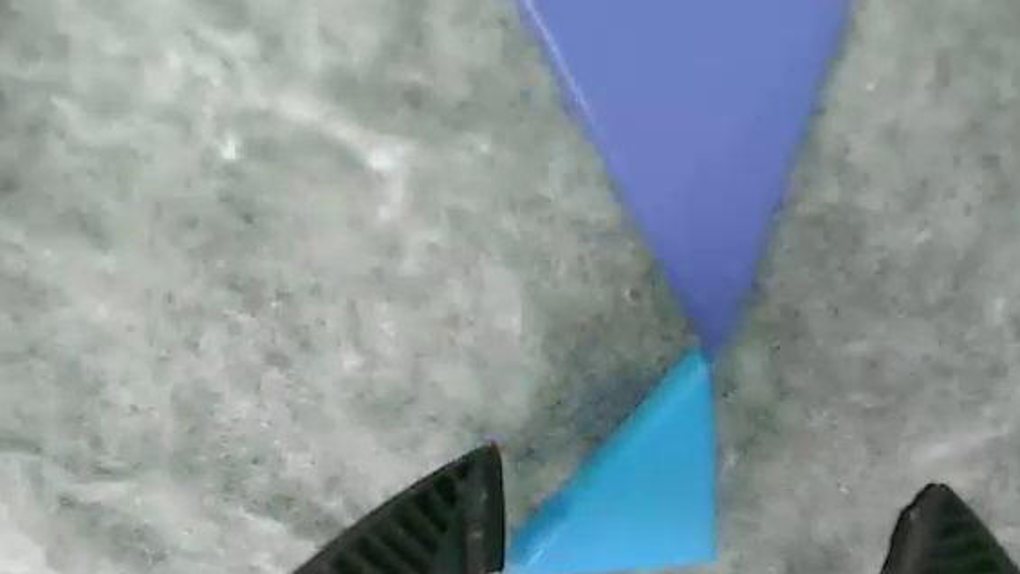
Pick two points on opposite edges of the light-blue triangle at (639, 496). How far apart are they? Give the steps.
True span ≈ 2.4 cm
Opposite edges: (596, 455), (706, 560)
Span in the image = √((706 - 596)² + (560 - 455)²) = 152 px
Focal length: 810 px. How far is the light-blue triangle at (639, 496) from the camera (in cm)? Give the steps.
Distance = focal length · true span / span in the image = 810 · 2.4 / 152 = 12.8 cm
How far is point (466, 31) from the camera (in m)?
0.104
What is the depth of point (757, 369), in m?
0.122
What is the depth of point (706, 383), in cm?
11.9
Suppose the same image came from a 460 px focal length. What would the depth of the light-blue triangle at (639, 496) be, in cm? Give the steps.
Distance = focal length · true span / span in the image = 460 · 2.4 / 152 = 7.3 cm
